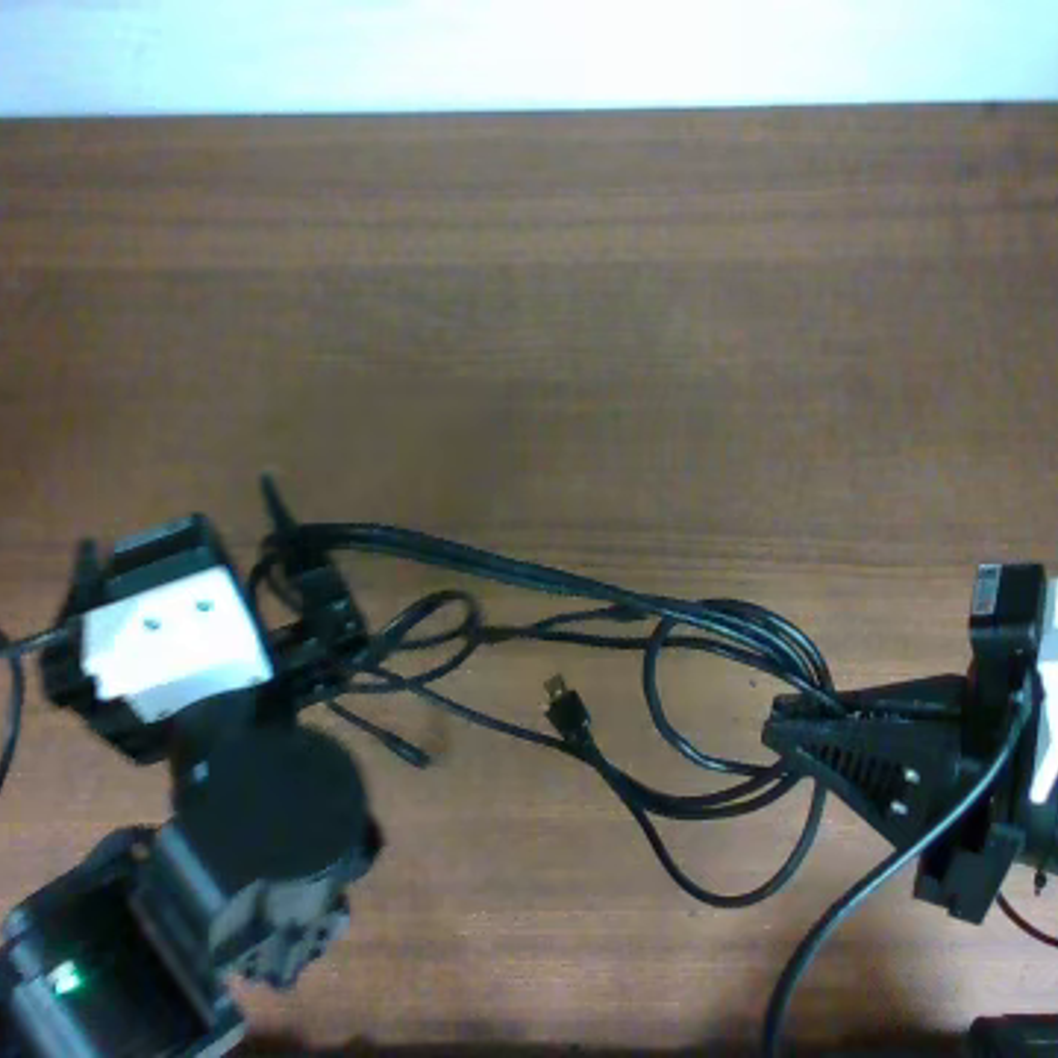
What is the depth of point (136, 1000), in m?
0.472
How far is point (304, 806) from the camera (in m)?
0.449
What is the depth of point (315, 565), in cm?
55.4
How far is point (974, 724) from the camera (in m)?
0.534
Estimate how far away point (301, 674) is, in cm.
56.4
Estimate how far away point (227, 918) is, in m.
0.444
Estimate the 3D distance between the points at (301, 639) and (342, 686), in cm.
5.4
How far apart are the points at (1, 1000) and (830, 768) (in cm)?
33.8
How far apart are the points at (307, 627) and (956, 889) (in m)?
0.280
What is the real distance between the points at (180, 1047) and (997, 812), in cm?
31.4
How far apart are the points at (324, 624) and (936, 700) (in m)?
0.256
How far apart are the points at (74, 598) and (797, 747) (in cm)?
31.6
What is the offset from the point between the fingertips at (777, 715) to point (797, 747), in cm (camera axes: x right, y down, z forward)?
0.8, 1.4, -0.2
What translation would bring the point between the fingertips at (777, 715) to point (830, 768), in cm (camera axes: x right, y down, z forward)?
2.1, 2.2, -0.6
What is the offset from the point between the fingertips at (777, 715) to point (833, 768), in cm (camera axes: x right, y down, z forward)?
2.2, 2.2, -0.7
